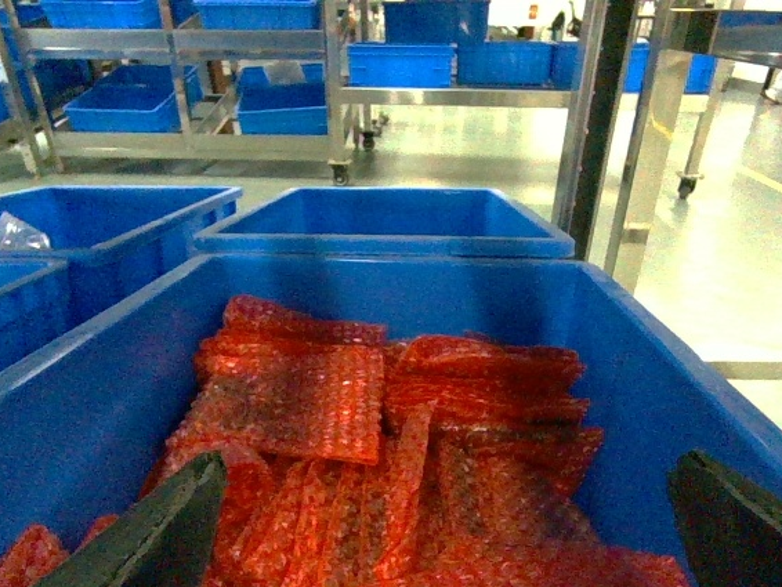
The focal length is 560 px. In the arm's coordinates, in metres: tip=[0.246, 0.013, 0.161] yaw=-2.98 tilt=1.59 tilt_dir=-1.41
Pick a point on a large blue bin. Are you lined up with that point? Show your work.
Large blue bin: pixel (54, 442)
Going straight down, the gripper lands: below the image
Gap right in the image ≈ -0.184 m
Gap up in the image ≈ 0.143 m
Image right, in the arm's axes = (cos(yaw), sin(yaw)) = (cos(-2.98), sin(-2.98)) = (-0.987, -0.161)
Image up, in the arm's axes = (-sin(yaw), cos(yaw)) = (0.161, -0.987)
Move = gap right × image right + gap up × image up = -0.184 × (-0.987, -0.161) + 0.143 × (0.161, -0.987) = (0.205, -0.112) m
New position = tip + move = (0.246, 0.013) + (0.205, -0.112) = (0.451, -0.099) m
Distance to move = √(0.205² + (-0.112)²) = 0.234 m
Lined up (within 0.02 m)? 0.234 ≥ 0.02, so no
